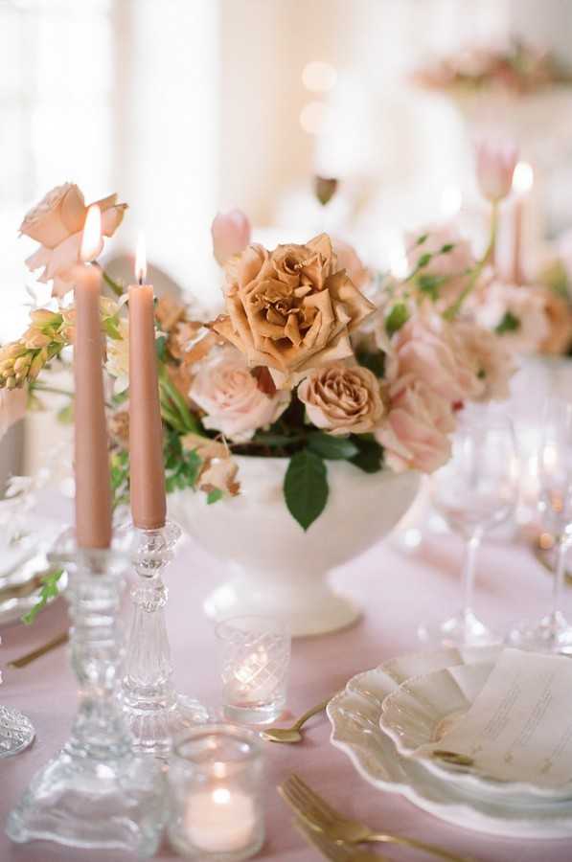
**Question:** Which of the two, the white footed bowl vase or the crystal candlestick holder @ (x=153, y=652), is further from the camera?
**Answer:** The farther one is the white footed bowl vase.

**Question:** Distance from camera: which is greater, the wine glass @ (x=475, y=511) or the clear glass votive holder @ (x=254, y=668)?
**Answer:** I'd go with the wine glass.

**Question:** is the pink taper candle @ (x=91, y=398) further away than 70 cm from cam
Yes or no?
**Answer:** Yes.

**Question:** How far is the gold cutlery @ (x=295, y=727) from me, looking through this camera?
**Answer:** 119 cm, roughly.

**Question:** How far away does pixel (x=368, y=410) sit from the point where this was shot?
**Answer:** The camera is 126 cm from pixel (x=368, y=410).

